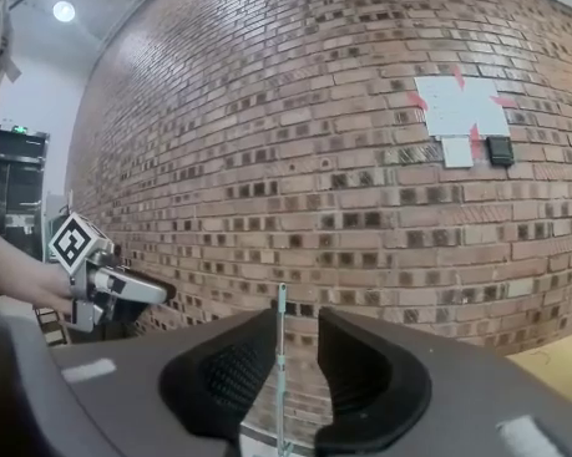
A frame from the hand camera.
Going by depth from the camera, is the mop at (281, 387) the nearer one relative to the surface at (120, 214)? Yes.
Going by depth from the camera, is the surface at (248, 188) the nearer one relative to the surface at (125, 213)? Yes.
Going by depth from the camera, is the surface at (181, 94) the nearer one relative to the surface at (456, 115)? No.
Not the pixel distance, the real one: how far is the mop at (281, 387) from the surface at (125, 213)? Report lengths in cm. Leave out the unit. 143.2
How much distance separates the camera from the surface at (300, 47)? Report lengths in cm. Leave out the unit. 56.9
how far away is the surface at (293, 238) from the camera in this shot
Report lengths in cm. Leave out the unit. 62.3
